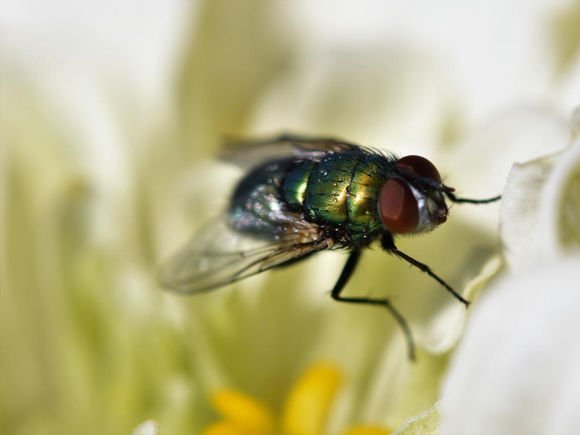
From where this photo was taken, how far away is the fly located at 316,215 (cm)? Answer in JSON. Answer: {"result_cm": 4.2}
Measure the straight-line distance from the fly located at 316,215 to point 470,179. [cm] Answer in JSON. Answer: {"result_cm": 0.5}
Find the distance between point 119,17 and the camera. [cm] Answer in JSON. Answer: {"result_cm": 4.7}
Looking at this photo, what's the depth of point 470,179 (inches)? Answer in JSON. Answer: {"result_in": 1.7}
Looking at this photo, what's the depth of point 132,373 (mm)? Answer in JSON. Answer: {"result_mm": 46}
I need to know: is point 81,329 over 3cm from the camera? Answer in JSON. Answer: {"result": true}
